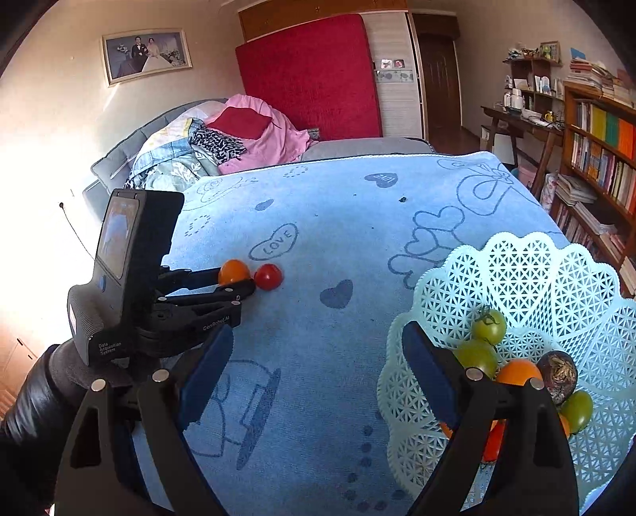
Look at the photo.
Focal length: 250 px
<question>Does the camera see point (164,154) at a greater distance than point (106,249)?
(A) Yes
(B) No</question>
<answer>A</answer>
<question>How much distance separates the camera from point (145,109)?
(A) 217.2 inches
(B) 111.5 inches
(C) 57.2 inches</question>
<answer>C</answer>
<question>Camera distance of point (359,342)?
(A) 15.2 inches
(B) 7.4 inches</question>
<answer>B</answer>
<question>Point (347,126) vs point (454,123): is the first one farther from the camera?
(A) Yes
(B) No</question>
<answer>B</answer>
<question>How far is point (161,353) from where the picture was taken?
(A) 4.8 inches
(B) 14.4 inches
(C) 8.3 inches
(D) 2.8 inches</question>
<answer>A</answer>
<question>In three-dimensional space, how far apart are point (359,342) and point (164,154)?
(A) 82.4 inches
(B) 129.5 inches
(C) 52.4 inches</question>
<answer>C</answer>
